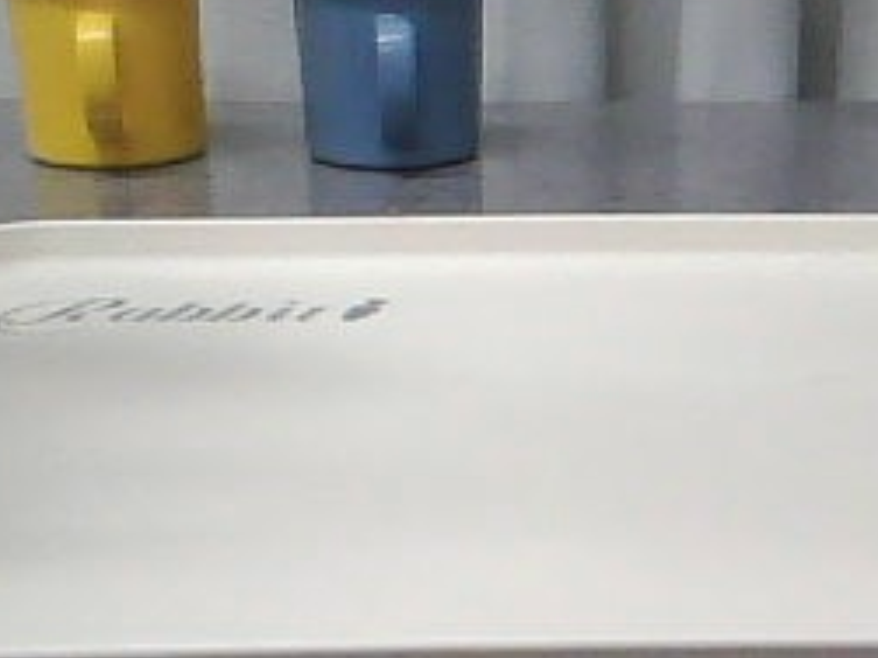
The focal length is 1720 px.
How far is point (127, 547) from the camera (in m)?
0.289
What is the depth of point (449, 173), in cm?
64.2
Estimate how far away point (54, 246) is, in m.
0.497
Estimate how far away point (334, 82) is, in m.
0.625
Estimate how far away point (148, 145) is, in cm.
63.2
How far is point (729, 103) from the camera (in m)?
0.769
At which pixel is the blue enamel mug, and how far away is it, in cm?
(386, 47), 60.4 cm
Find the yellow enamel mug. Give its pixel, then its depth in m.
(106, 50), 0.600 m
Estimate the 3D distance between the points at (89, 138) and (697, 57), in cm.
28.0
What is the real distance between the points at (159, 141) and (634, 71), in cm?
27.5
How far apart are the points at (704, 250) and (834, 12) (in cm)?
36.4
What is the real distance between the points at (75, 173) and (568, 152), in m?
0.239
